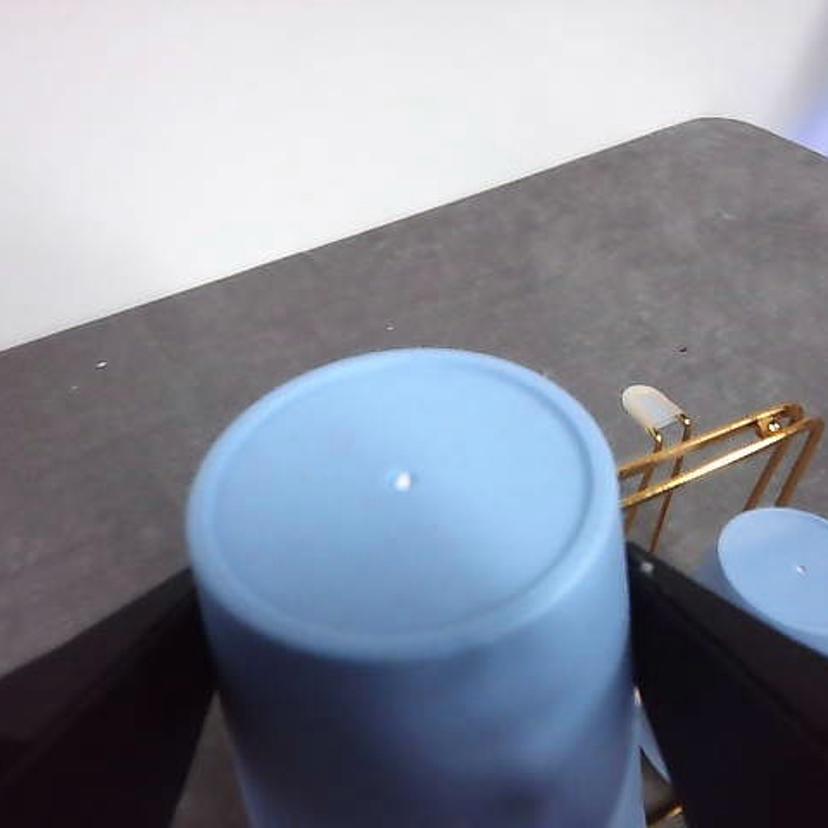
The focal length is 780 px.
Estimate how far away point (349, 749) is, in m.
0.090
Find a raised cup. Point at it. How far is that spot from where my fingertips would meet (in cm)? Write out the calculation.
Where the fingertips would meet: at (422, 573), depth ≈ 13.3 cm
Raised cup: at (407, 518), depth ≈ 9.5 cm
Forward = object depth − fingertip depth = 9.5 − 13.3 = -3.8 cm
Right of the fingertips ≈ -0.2 cm
Down from the fingertips ≈ -1.4 cm
Total distance = √(forward² + right² + down²) = √((-3.8)² + (-0.2)² + (-1.4)²) = 4.1 cm
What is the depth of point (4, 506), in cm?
49.5
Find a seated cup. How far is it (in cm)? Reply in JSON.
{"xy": [799, 578], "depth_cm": 28.1}
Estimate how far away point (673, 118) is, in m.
0.889
